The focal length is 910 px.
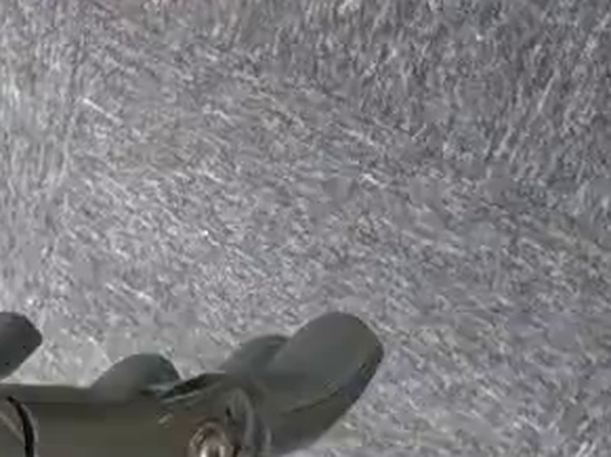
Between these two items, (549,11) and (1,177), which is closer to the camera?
(549,11)

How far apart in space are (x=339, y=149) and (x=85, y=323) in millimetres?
375

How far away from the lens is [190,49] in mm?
704

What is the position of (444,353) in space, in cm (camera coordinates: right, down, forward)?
(10.0, 9.4, 71.3)

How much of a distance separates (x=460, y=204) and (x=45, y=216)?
422 millimetres

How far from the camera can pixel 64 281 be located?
90.4cm

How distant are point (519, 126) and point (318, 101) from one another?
142 millimetres

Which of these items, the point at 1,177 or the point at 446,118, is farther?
the point at 1,177

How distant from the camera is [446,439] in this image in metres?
0.748

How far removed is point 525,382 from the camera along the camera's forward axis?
689mm

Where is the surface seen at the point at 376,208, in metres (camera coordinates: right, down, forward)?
(0.048, -0.014, 0.686)

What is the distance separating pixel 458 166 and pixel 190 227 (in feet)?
0.816

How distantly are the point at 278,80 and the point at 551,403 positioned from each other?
0.993 feet

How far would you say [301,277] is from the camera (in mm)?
750

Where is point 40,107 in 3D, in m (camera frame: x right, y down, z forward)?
(-0.244, -0.112, 0.814)

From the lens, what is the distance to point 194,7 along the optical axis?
0.686m

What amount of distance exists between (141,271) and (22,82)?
8.19 inches

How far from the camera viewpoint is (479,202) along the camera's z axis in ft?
2.118

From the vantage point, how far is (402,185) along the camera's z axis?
2.192 ft

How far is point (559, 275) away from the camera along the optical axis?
25.25 inches
